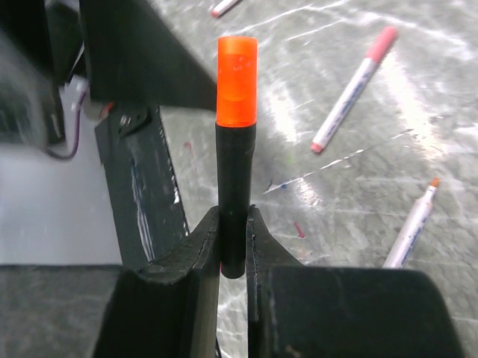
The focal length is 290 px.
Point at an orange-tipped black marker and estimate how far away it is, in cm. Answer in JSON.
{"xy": [236, 50], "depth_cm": 10.3}
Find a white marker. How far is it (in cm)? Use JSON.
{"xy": [382, 44], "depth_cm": 25.4}
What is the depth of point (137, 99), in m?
0.145
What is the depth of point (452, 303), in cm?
21.8
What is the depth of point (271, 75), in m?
0.312
